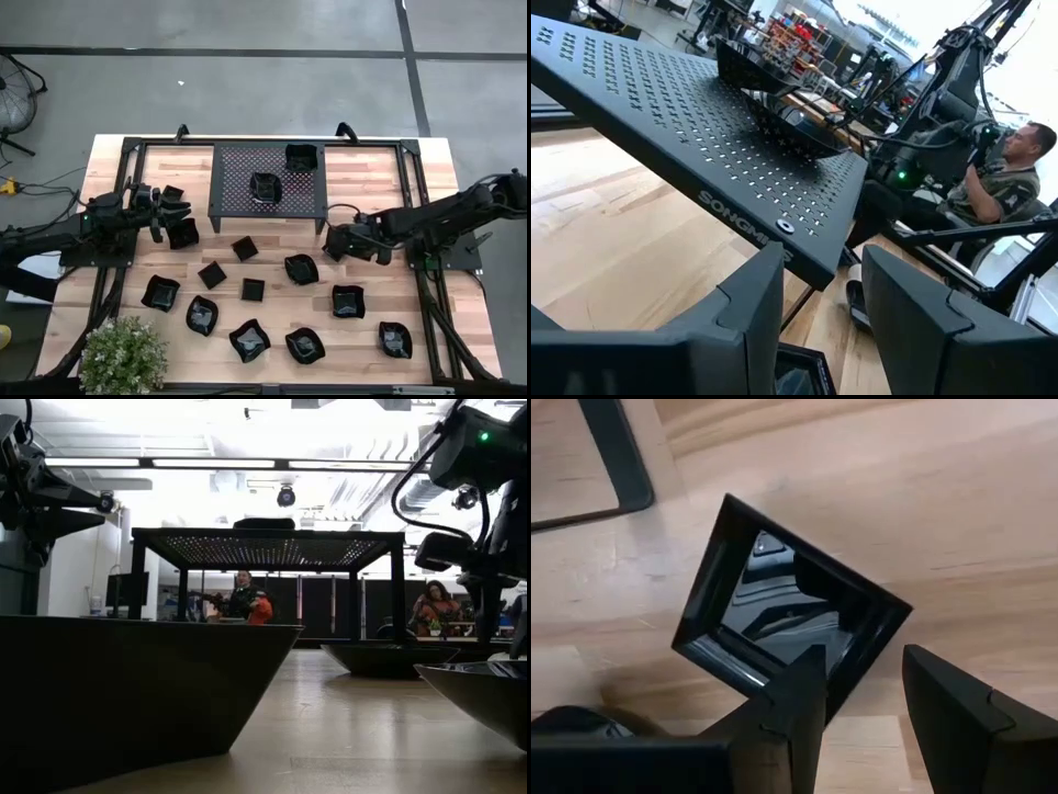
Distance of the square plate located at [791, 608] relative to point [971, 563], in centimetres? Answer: 6.1
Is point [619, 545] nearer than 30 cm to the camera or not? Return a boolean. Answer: True
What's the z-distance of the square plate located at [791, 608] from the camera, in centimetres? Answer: 12.7
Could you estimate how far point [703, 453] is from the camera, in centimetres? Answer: 12.0
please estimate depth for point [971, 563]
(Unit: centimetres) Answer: 10.1
